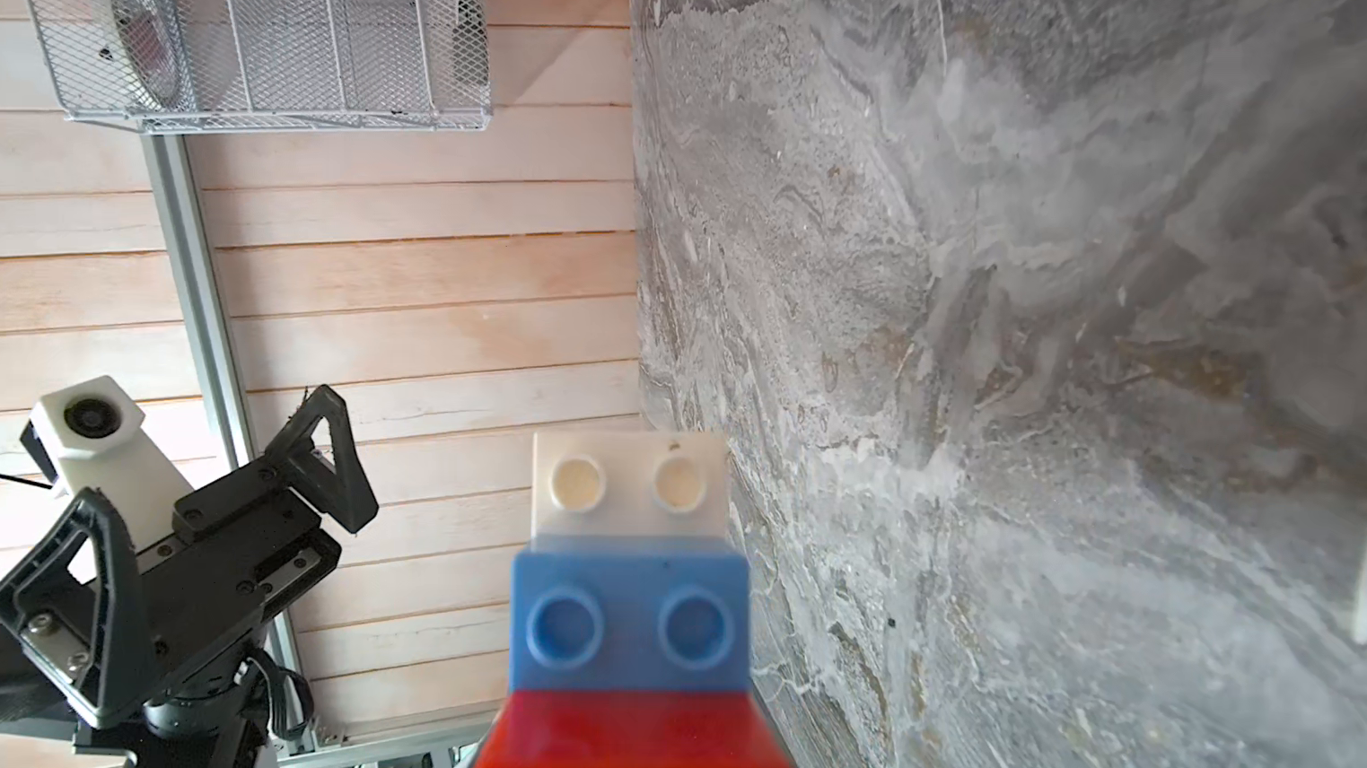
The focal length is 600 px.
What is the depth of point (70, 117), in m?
0.421
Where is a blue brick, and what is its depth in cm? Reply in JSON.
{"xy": [627, 609], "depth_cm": 7.2}
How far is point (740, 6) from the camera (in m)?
0.315
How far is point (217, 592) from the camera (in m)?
0.272
